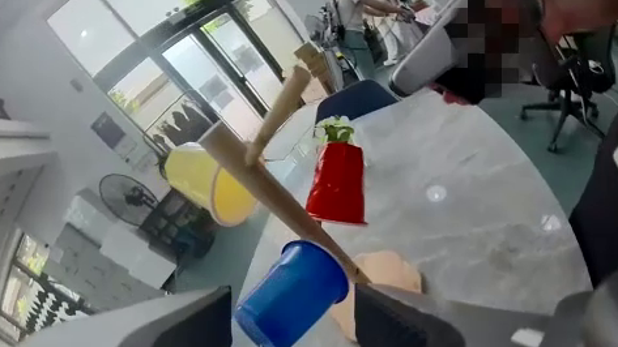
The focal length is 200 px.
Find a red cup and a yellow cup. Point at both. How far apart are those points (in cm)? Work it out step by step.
Red cup: at (336, 195), depth ≈ 17.3 cm
Yellow cup: at (191, 171), depth ≈ 14.7 cm
Difference across the image ≈ 12.1 cm
Depth difference = 17.3 − 14.7 = 2.6 cm
Distance = √(difference across the image² + depth difference²) = √(12.1² + 2.6²) = 12.4 cm
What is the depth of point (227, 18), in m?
2.780
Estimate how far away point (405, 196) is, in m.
0.384
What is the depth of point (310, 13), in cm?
325.1
